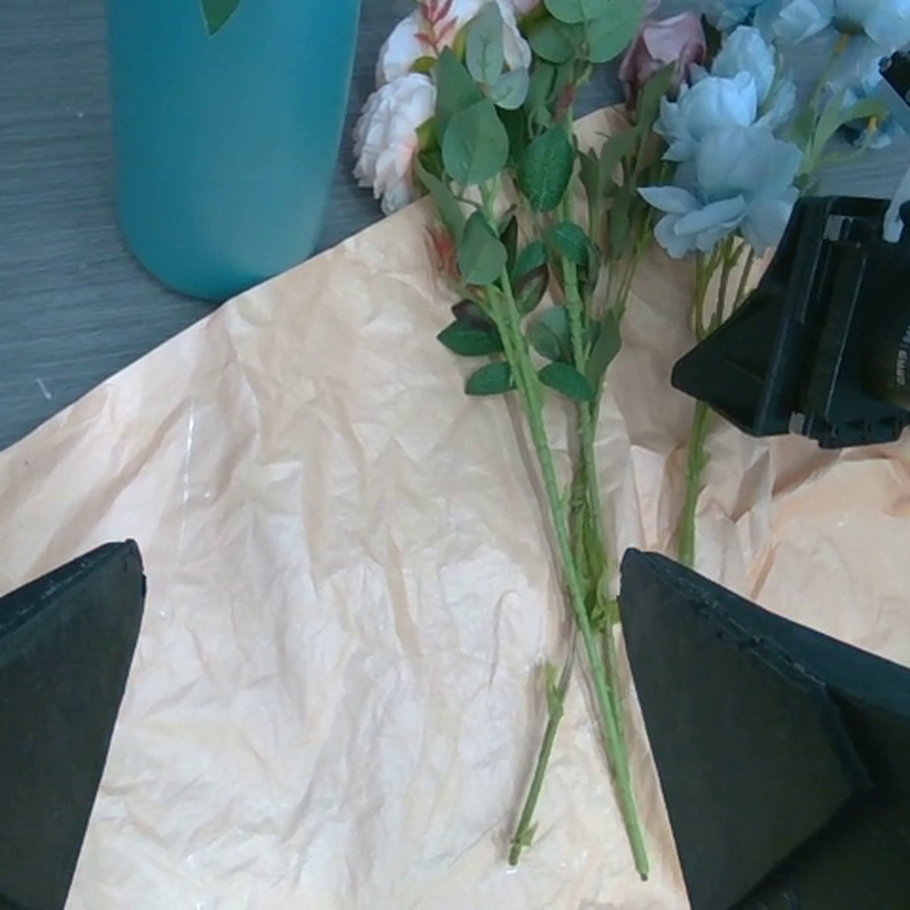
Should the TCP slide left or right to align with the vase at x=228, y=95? left
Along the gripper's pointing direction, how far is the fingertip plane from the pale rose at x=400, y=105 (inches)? ~11.7 in
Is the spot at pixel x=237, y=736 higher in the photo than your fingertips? no
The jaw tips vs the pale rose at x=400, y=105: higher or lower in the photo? lower
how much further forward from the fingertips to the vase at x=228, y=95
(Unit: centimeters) ~17.6 cm
